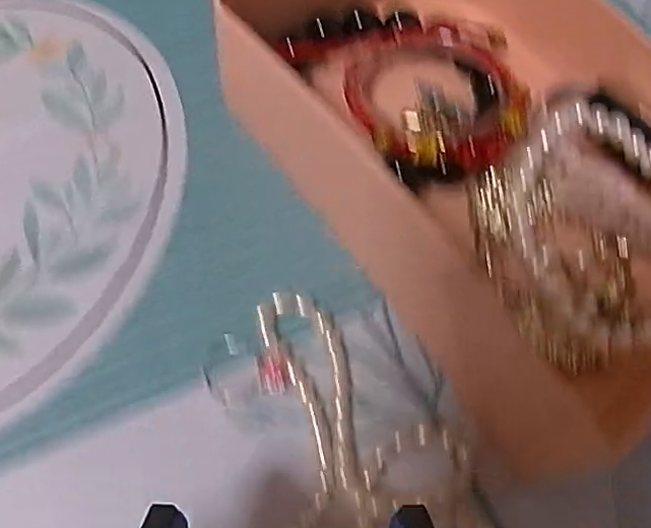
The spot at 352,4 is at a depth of 23.4 centimetres.
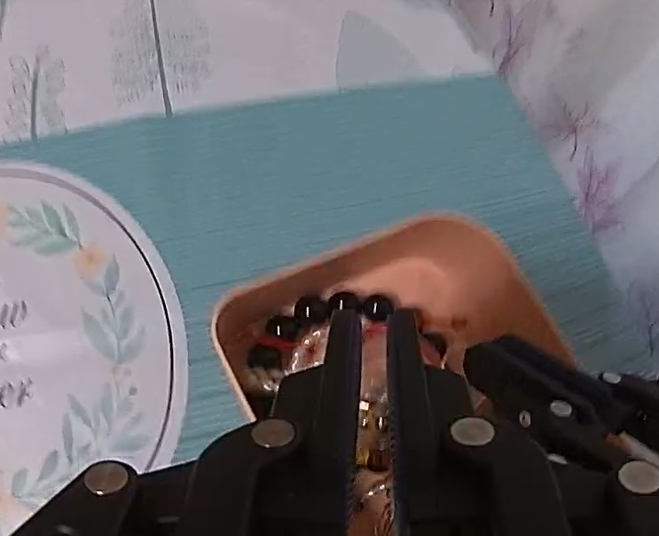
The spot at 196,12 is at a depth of 32.3 centimetres.
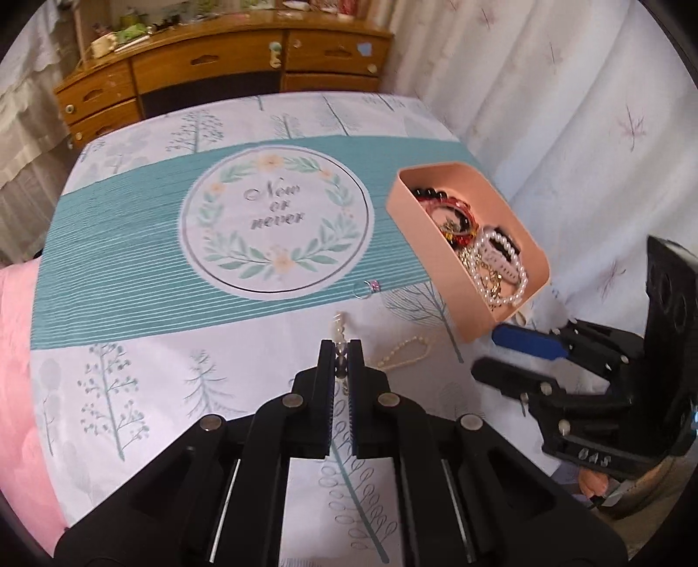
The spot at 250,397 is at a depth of 18.0 centimetres.
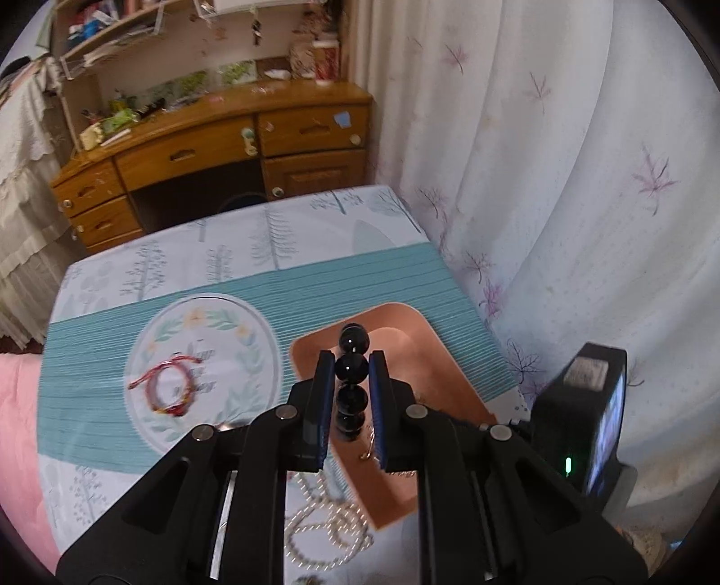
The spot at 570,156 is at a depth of 23.0 centimetres.
